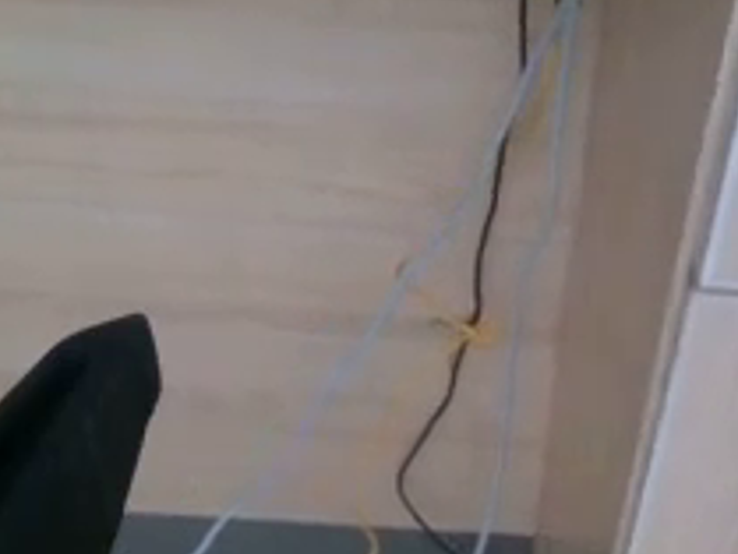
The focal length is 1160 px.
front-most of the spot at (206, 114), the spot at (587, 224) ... the spot at (587, 224)
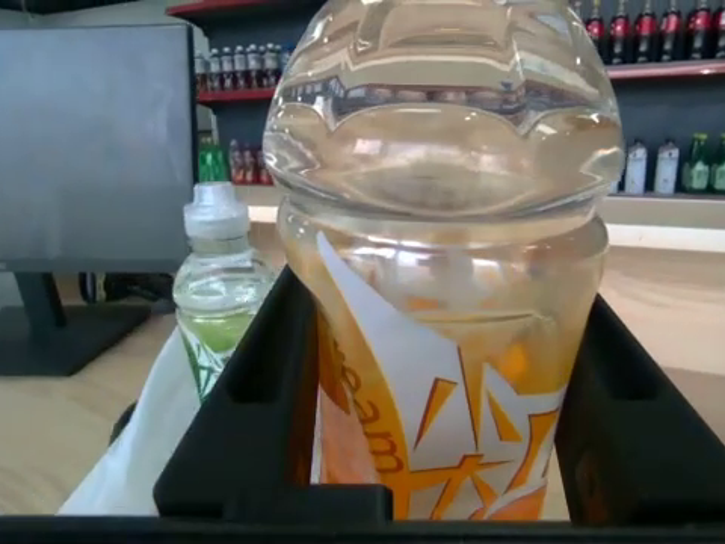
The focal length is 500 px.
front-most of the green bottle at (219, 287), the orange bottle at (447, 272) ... the orange bottle
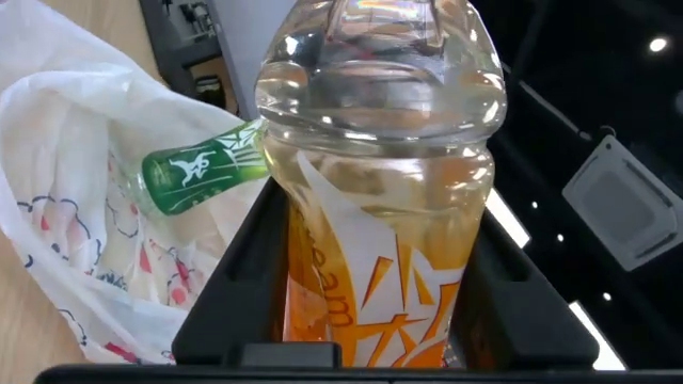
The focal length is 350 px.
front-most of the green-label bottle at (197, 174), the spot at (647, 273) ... the green-label bottle at (197, 174)
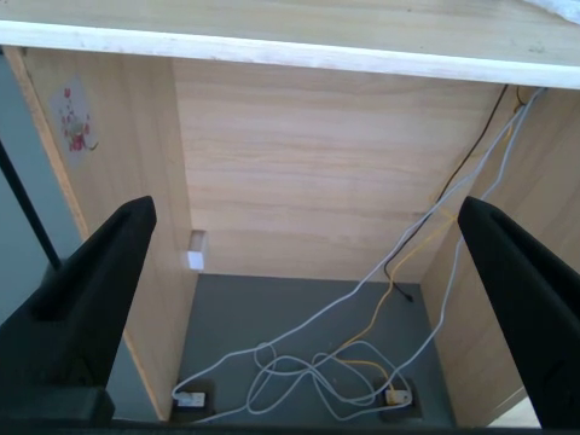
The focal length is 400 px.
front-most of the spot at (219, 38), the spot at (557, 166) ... the spot at (219, 38)
